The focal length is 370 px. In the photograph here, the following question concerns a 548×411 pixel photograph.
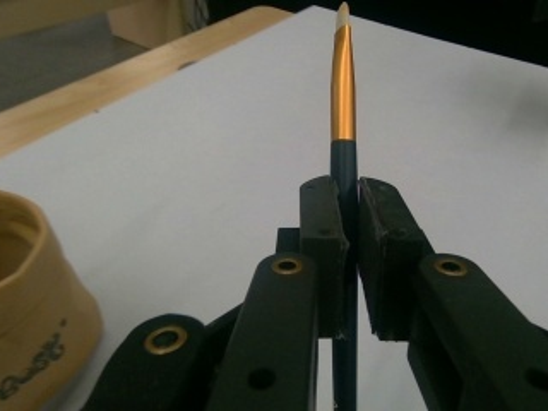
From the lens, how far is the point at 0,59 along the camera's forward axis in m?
1.921

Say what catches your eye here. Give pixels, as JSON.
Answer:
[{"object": "brush", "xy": [341, 103]}]

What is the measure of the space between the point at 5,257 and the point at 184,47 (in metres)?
0.393

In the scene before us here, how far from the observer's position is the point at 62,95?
412 millimetres

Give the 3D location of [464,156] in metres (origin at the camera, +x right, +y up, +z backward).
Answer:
(0.170, 0.043, -0.315)

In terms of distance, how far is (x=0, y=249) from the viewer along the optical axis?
18.3 cm

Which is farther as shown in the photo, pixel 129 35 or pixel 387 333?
pixel 129 35

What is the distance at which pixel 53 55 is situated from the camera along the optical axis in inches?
76.92

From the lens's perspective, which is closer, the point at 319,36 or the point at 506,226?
the point at 506,226

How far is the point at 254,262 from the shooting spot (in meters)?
0.235

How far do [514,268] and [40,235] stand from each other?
0.263 metres

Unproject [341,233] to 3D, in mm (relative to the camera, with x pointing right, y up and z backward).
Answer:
(15, -6, -78)

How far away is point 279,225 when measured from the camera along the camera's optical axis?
0.845 feet

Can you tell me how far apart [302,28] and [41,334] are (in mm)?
482

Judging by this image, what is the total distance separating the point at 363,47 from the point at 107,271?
0.405 m

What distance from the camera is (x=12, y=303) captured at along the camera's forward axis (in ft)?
0.461

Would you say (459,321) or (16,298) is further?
(16,298)

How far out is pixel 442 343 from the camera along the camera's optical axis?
6.0 cm
